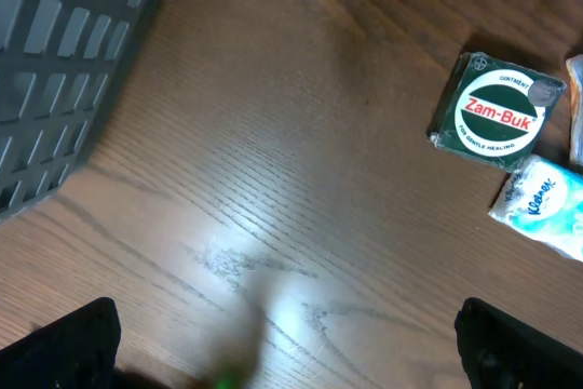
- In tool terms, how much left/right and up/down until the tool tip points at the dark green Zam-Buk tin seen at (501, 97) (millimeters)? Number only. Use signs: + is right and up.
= 142, 30
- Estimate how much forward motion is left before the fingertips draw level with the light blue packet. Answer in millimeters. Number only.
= 136
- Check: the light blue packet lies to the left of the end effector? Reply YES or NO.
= NO.
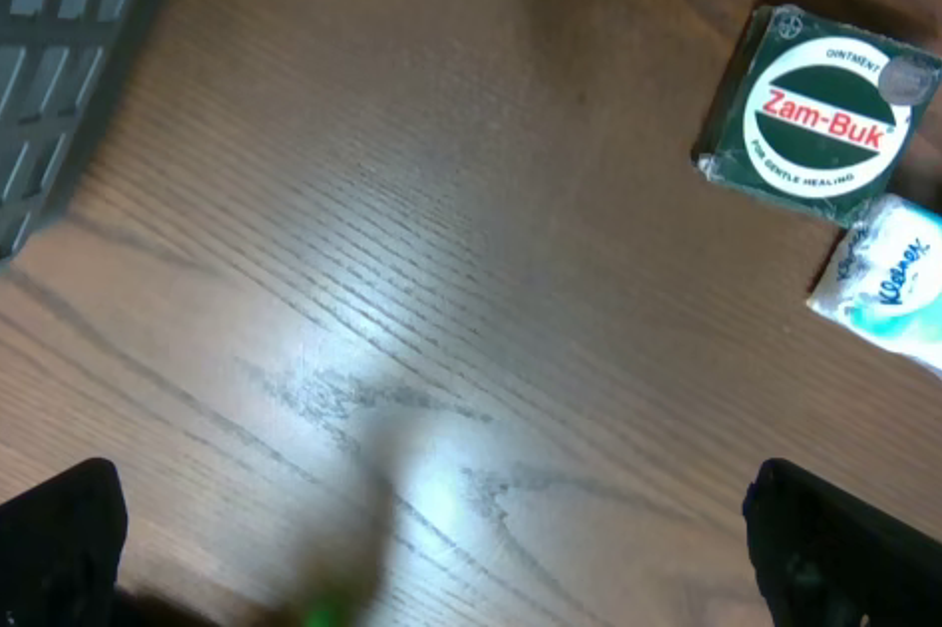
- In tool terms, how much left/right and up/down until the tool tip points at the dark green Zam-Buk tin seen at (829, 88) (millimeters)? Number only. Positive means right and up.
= 142, 30
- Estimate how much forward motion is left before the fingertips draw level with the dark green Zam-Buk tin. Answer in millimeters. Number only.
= 161
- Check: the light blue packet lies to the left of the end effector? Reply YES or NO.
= NO.
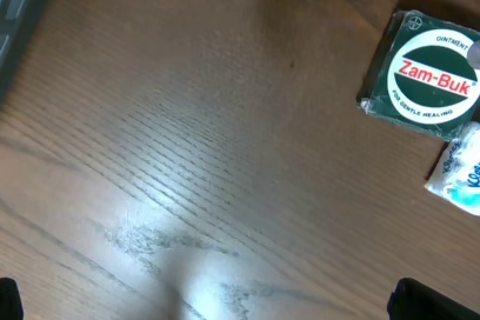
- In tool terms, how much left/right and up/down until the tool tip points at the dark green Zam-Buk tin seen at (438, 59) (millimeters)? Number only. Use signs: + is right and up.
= 142, 30
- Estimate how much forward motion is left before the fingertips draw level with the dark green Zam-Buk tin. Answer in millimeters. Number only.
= 161
